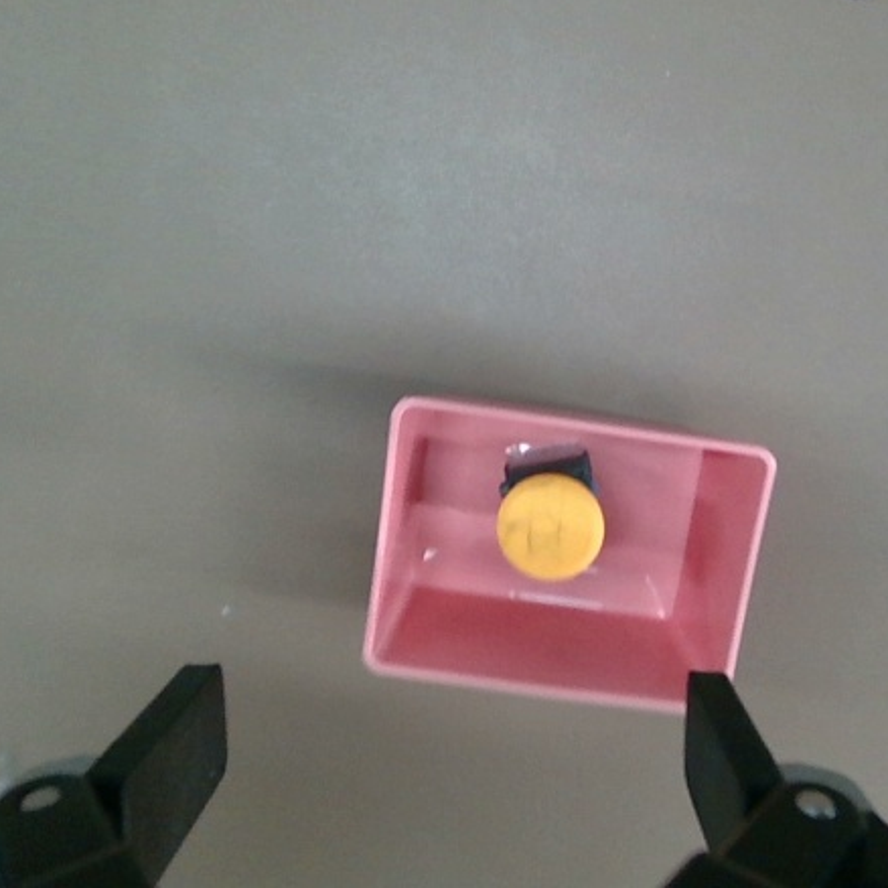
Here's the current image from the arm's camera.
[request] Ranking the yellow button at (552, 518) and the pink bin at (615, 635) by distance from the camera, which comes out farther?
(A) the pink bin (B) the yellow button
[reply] A
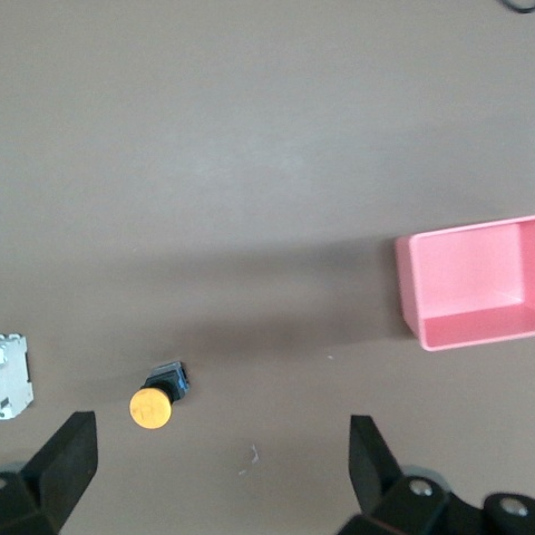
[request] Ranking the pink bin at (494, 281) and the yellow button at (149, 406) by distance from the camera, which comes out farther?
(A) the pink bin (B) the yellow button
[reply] A
